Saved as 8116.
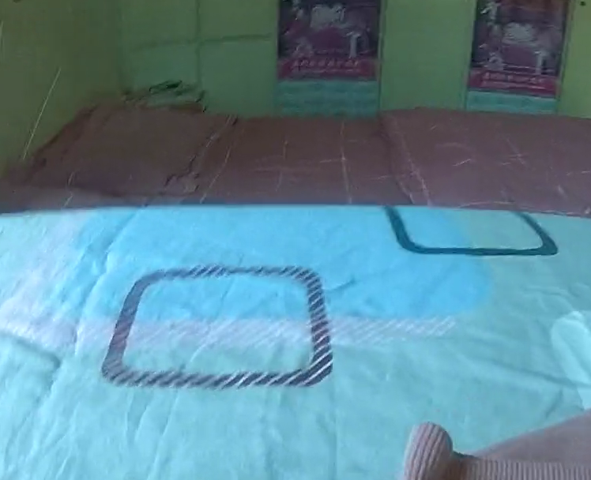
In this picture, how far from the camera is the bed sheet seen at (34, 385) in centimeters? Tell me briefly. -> Estimated at 25 cm.
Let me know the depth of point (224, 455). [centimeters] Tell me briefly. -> Somewhere near 21 cm.
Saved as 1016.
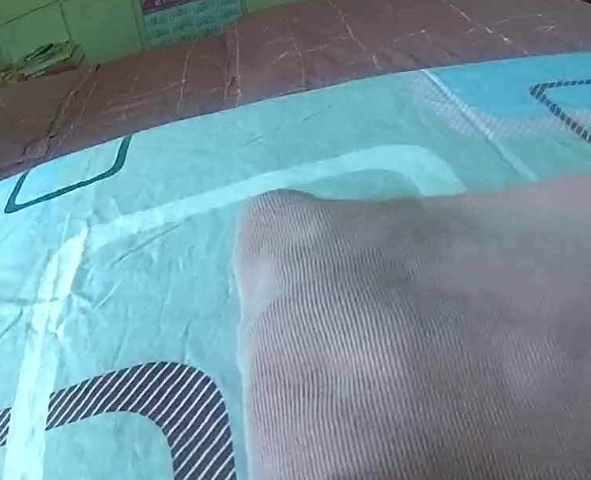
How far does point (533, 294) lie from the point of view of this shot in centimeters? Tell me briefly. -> Approximately 20 cm.
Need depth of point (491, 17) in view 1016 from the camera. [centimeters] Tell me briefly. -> About 133 cm.
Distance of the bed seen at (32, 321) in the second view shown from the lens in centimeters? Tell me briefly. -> Depth: 31 cm.
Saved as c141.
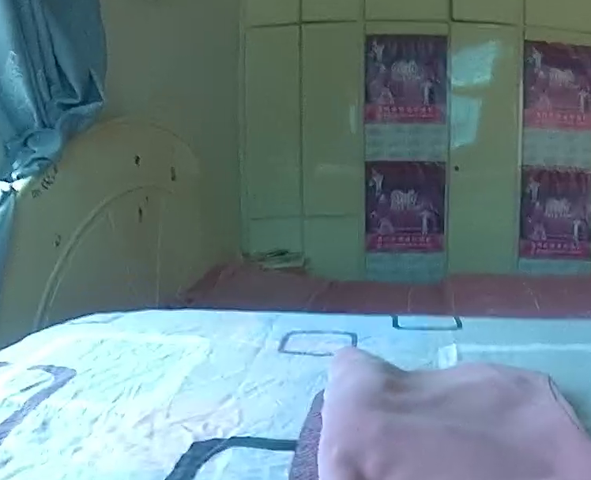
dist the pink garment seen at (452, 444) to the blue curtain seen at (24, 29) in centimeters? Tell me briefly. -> Just about 114 cm.
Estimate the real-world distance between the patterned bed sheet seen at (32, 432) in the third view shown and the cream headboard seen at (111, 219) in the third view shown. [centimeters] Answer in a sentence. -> I get 110 cm.
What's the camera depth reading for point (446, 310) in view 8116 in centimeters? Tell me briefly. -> Approximately 30 cm.
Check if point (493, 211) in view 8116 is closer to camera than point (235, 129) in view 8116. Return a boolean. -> true
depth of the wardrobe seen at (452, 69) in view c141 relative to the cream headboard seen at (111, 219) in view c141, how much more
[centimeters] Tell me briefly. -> Just about 111 cm.
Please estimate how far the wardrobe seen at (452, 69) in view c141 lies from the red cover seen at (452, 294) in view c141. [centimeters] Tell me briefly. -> About 127 cm, straight-line.
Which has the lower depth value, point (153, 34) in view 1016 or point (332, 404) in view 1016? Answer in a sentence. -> Pretty sure it's point (332, 404) in view 1016.
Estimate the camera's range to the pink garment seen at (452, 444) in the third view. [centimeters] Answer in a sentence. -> It's 45 cm away.
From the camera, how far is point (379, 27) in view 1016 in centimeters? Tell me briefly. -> Depth: 141 cm.
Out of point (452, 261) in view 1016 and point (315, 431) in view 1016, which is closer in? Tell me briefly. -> Looks like point (315, 431) in view 1016.
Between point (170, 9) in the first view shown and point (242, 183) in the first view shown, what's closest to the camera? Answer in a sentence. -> The closer one is point (242, 183) in the first view shown.
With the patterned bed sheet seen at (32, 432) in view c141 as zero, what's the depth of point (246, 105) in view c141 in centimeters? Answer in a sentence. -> Point (246, 105) in view c141 is farther by 236 cm.
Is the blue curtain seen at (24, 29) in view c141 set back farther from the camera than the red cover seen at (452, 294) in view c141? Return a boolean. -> false
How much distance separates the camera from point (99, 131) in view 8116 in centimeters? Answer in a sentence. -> It's 159 cm away.
